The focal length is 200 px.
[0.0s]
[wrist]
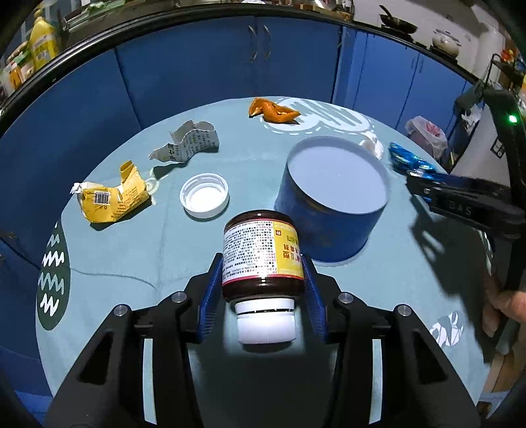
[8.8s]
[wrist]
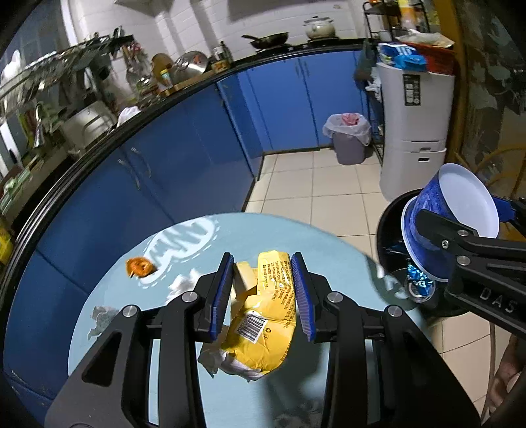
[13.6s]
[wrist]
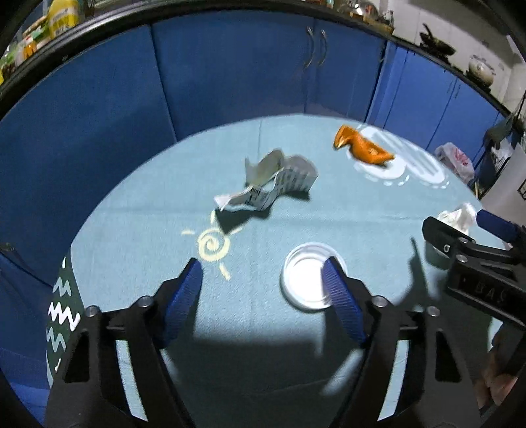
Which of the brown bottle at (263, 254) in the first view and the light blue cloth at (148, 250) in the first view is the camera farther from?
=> light blue cloth
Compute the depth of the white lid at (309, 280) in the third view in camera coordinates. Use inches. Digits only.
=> 4.5
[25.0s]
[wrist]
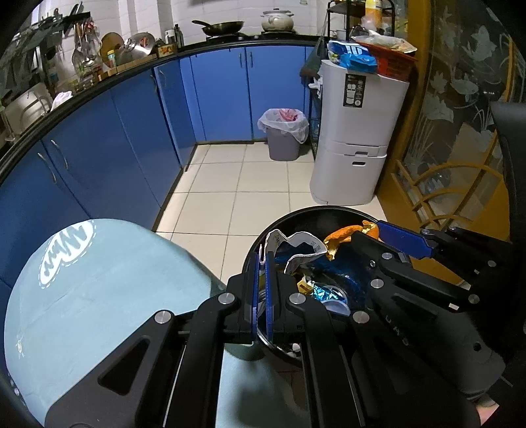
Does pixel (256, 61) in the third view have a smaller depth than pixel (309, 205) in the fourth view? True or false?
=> true
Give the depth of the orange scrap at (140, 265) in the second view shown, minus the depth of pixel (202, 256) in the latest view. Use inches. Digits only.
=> -23.8
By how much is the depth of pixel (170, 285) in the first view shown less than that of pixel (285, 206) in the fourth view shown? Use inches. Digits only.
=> 37.0
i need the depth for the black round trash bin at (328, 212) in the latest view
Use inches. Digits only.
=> 11.3
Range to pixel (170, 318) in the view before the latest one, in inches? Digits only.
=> 2.7
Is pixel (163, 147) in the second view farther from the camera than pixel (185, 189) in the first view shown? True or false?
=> true
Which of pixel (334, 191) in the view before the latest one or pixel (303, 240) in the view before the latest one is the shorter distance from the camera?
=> pixel (303, 240) in the view before the latest one
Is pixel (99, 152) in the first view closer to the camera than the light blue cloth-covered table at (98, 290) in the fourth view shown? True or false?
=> false
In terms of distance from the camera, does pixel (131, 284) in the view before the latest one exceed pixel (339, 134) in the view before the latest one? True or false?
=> false
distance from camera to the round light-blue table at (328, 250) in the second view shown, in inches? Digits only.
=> 9.0
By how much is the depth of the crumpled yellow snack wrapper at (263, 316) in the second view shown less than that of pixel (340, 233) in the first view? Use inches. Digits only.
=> 0.9
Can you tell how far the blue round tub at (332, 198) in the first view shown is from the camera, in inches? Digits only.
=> 4.3
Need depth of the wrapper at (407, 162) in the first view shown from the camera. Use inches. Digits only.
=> 7.0
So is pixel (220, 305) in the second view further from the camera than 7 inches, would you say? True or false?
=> false
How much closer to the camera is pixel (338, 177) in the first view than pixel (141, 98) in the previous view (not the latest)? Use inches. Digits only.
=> 3.3
